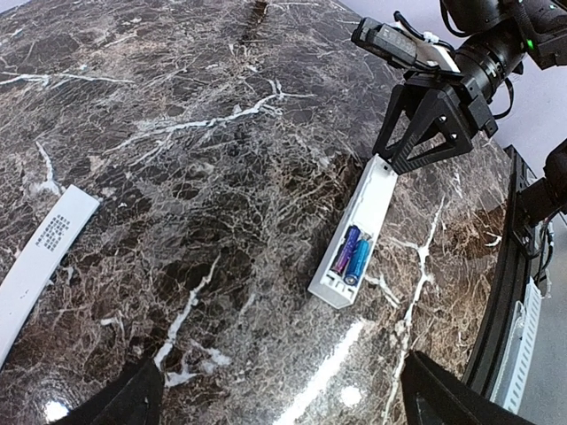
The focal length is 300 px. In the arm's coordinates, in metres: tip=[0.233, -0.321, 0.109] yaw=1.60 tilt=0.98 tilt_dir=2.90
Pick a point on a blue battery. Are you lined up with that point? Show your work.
Blue battery: at (353, 274)
Where the gripper would land if lowered vertically: (226, 371)
Error right in the image ~ 0.082 m
Error up in the image ~ 0.066 m
Image right, in the arm's axes = (cos(yaw), sin(yaw)) = (cos(1.60), sin(1.60)) = (-0.029, 1.000)
Image up, in the arm's axes = (-sin(yaw), cos(yaw)) = (-1.000, -0.029)
Move = error right * image right + error up * image up = 0.082 * (-0.029, 1.000) + 0.066 * (-1.000, -0.029) = (-0.068, 0.080) m
New position = tip + move = (0.233, -0.321) + (-0.068, 0.080) = (0.165, -0.241) m
Length of the move = sqrt((-0.068)**2 + 0.080**2) = 0.105 m
Lined up (within 0.02 m)? 0.105 >= 0.02, so no
